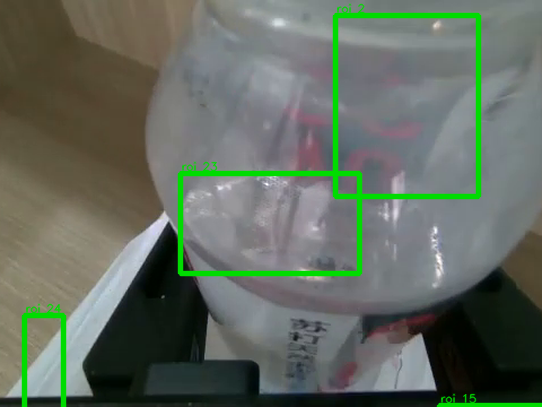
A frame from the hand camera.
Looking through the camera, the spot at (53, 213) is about 13 inches away.
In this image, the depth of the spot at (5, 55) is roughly 17 inches.
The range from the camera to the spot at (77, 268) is 12 inches.
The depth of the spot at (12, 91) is 16 inches.
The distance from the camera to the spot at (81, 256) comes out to 12 inches.
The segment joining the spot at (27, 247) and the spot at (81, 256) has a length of 2 inches.
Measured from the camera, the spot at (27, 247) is 12 inches away.
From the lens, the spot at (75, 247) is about 12 inches away.
